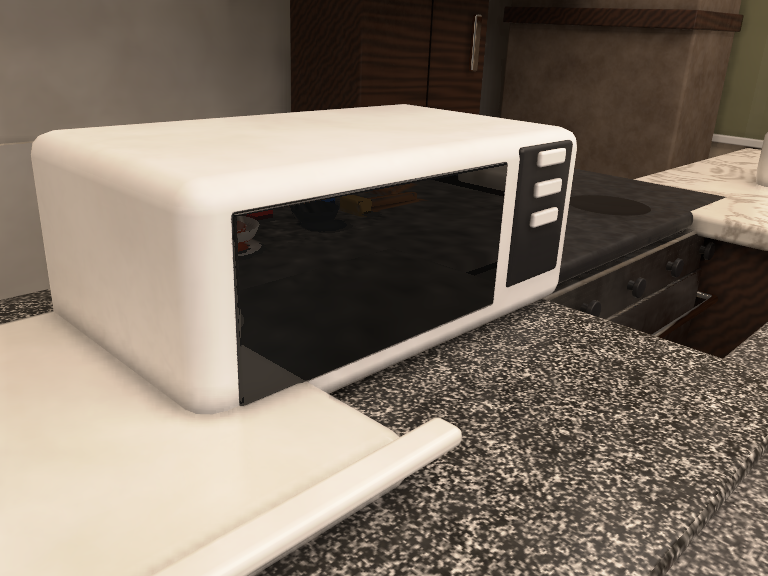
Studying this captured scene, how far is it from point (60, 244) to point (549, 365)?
0.863 metres

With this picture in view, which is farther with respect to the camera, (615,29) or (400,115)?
(615,29)

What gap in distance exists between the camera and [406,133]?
1247mm

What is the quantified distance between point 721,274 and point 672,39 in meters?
2.247

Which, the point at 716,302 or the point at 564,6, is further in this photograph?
the point at 564,6

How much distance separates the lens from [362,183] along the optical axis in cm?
99.9

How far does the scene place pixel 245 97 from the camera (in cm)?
370.6

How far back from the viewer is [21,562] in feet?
2.175

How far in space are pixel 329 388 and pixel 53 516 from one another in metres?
0.448

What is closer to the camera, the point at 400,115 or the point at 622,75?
the point at 400,115

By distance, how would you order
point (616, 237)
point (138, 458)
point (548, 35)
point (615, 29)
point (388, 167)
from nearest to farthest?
point (138, 458), point (388, 167), point (616, 237), point (615, 29), point (548, 35)

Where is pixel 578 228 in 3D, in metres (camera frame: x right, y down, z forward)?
(0.546, -0.167, 1.921)

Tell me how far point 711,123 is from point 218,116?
120.13 inches

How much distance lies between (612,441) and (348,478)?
0.455 m

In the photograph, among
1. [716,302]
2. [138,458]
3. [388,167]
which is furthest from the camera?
[716,302]

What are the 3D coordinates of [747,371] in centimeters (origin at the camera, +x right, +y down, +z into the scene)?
(66.3, 15.2, 124.7)

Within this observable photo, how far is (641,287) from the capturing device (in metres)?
1.829

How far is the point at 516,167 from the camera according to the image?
4.179 ft

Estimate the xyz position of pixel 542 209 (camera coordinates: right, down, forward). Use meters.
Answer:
(0.318, -0.158, 1.374)

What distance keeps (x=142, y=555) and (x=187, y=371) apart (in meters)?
0.276

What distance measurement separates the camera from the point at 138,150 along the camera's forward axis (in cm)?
99.1

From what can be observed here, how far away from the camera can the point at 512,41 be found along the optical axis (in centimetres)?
460.6

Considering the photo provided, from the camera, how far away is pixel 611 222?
1995 mm
